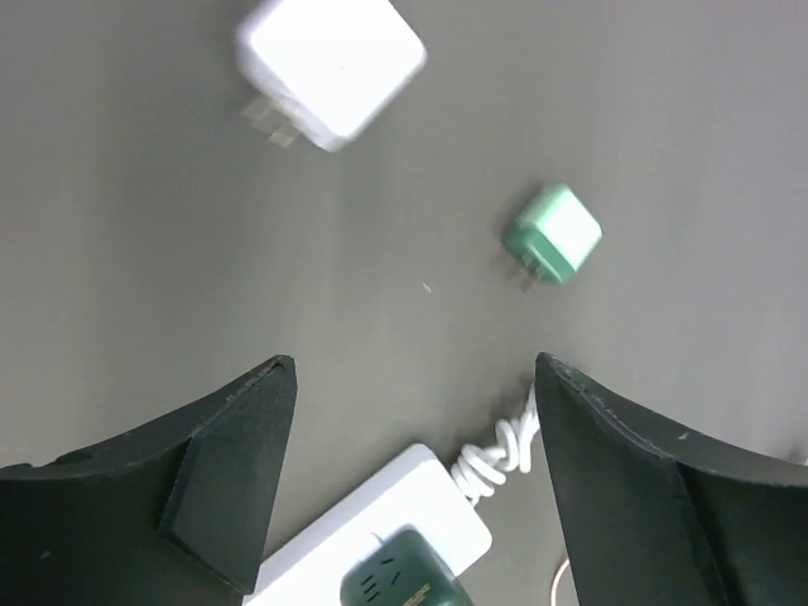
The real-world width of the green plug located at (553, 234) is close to 4.7 cm.
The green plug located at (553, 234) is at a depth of 28.6 cm.
